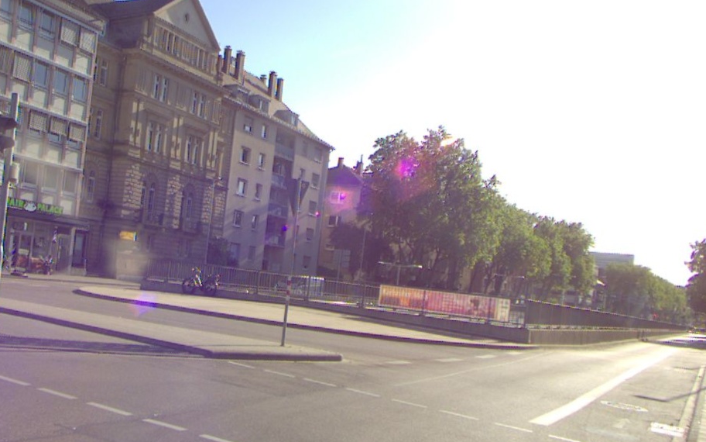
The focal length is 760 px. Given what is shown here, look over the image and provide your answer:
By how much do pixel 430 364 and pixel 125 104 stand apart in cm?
4191

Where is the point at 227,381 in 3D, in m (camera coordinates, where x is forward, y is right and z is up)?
(10.30, -1.74, -2.12)

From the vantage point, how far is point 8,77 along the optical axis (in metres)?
42.3

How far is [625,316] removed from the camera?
58.9 meters

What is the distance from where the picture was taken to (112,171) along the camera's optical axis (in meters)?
53.1

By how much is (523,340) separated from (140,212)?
110 ft

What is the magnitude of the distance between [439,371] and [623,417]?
400cm

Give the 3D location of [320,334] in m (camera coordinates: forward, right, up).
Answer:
(21.80, -0.99, -3.11)

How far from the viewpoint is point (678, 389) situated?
68.1ft

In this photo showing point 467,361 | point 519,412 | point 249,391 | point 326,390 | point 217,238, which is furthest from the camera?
point 217,238

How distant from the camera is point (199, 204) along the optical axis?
61.2 m

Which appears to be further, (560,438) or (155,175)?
(155,175)

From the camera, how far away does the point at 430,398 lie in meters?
11.9

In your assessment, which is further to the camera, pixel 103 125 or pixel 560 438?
pixel 103 125

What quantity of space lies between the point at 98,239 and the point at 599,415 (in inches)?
1775

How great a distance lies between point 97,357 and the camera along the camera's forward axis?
1075 cm

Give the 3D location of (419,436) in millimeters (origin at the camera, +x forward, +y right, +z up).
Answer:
(8560, 712, -2288)

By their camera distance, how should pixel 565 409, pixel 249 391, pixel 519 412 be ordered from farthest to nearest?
1. pixel 565 409
2. pixel 519 412
3. pixel 249 391

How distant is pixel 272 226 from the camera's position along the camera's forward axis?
7608 cm

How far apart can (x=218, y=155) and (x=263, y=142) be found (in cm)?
730

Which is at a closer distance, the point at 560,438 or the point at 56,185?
the point at 560,438

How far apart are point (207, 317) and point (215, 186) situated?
44130 mm

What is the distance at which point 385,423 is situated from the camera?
9.05m
